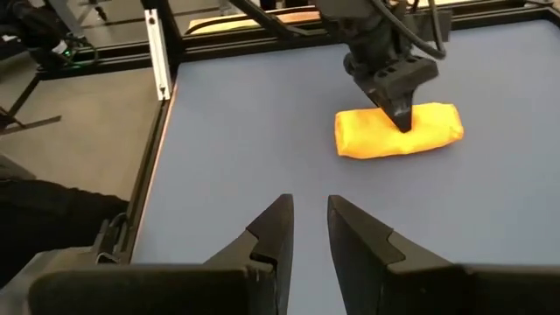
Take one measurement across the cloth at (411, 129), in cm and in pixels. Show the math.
Actual size: about 16.5 cm
Edges: (335, 136), (461, 125)
Size in pixels = sqrt((461 - 335)^2 + (136 - 125)^2) = 126 px
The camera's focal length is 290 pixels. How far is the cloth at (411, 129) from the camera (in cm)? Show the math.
Depth = focal length * actual size / size in pixels = 290 * 16.5 / 126 = 38.0 cm
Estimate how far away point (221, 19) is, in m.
0.629
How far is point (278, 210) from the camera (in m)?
0.088
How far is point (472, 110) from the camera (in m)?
0.438
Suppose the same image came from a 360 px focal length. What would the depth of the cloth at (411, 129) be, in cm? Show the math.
Depth = focal length * actual size / size in pixels = 360 * 16.5 / 126 = 47.1 cm
